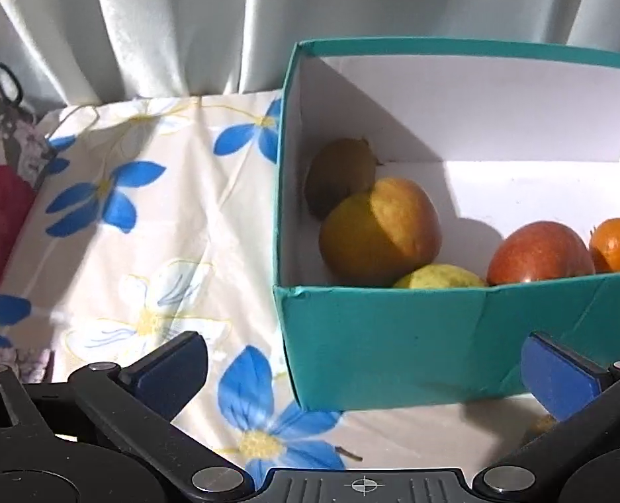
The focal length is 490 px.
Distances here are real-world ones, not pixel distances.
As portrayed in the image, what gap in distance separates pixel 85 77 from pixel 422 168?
35.6cm

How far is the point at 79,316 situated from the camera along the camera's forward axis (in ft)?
0.990

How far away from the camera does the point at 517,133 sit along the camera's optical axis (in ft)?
1.166

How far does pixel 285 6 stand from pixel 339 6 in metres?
0.050

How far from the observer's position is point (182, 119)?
1.449 feet

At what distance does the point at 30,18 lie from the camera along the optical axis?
0.373m

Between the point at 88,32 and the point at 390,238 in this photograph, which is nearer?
the point at 390,238

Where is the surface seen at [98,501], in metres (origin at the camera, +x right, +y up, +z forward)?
(-0.030, -0.035, 0.058)

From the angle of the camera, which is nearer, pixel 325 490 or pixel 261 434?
pixel 325 490

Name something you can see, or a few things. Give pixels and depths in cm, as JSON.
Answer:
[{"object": "kiwi", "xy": [340, 175], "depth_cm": 33.0}, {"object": "red apple", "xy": [540, 254], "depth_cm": 23.7}, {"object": "teal box", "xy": [494, 336], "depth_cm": 19.3}, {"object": "yellow-red apple", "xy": [380, 231], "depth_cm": 26.1}, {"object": "mandarin", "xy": [618, 244], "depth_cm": 26.7}]

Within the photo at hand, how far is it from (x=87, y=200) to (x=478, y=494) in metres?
0.385

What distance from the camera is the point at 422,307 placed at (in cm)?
17.6

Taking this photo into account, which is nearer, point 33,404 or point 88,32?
point 33,404

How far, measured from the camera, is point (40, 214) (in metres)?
0.370

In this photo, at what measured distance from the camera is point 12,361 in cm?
27.8

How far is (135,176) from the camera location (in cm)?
39.1

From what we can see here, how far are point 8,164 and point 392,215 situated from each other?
311 millimetres

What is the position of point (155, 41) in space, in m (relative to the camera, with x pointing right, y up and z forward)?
(-0.146, 0.189, 0.409)
